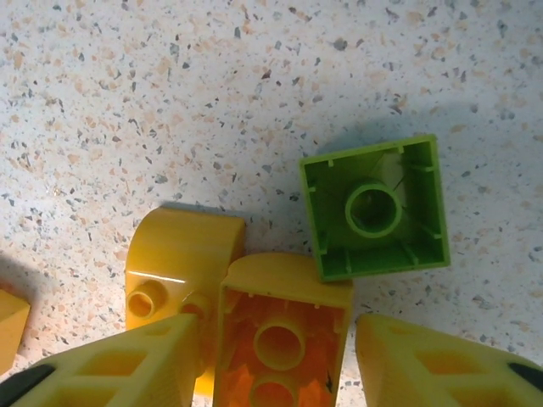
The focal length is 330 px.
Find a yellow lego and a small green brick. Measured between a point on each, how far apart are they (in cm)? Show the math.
Yellow lego: pixel (283, 321), depth ≈ 8.1 cm
Small green brick: pixel (374, 198), depth ≈ 9.0 cm
Gap in the image plane ≈ 3.9 cm
Depth gap = 9.0 − 8.1 = 0.9 cm
Total distance = √(gap in the image plane² + depth gap²) = √(3.9² + 0.9²) = 4.0 cm
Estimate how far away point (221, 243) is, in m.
0.10
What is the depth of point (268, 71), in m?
0.10
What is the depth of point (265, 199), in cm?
10.7
